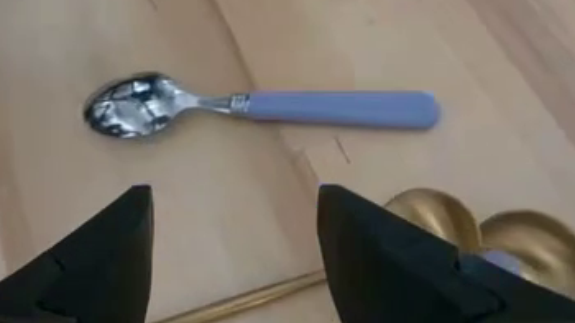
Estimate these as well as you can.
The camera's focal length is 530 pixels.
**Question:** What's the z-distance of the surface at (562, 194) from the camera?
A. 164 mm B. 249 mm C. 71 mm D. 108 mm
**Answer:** B. 249 mm

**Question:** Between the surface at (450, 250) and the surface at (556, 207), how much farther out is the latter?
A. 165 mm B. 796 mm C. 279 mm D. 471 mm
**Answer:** A. 165 mm

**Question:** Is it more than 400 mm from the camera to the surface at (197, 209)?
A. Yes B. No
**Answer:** B. No

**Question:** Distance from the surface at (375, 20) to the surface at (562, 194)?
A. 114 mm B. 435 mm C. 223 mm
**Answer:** A. 114 mm

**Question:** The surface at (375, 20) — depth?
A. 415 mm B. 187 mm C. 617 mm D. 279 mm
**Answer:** D. 279 mm

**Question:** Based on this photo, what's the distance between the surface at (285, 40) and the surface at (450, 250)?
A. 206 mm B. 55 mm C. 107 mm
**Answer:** A. 206 mm

